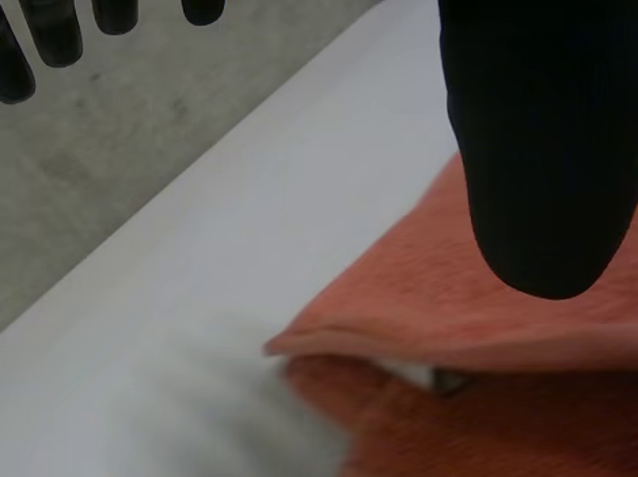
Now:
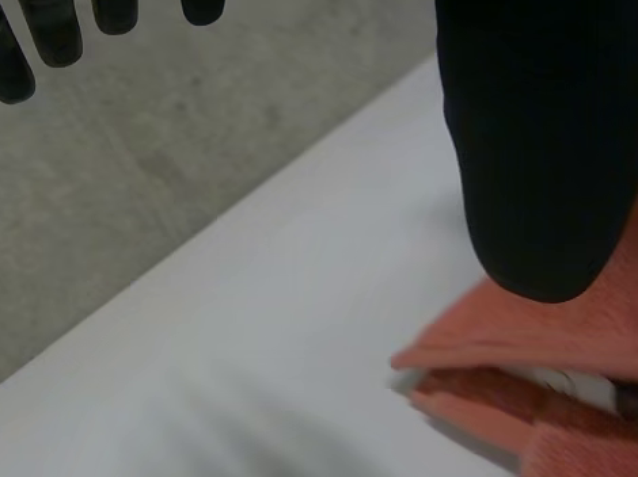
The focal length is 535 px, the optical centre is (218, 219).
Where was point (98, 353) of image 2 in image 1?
[6, 371]
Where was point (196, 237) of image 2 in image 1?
[109, 239]
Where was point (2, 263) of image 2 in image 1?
out of view
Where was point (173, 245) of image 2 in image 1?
[86, 250]
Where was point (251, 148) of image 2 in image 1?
[161, 142]
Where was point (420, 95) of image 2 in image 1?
[324, 77]
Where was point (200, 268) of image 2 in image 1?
[111, 271]
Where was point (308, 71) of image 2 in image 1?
[213, 60]
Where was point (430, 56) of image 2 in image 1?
[335, 38]
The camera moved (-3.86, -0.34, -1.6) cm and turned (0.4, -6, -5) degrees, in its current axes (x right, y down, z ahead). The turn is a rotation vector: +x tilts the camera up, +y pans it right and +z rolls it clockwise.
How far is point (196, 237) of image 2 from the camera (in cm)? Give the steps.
Same point in image 1: (109, 239)
Lens distortion: small
Without the rotation = (109, 239) rotated by (-0.4, 6, 5) degrees = (165, 235)
Shift in x = 165 - 196 = -31 px
Pixels from centre = 165 - 218 = -53 px
Depth = (focal length * move right - pixels from centre * move ahead) / shift = (535 * (-3.86) - (-53) * (-1.6)) / (-31) = (-2065.1 - 84.8) / (-31) = -2149.9 / (-31) = 69.4 cm
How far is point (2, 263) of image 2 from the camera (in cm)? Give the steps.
Same point in image 1: out of view, so can't triangulate
Estimated depth ≈ 61.2 cm
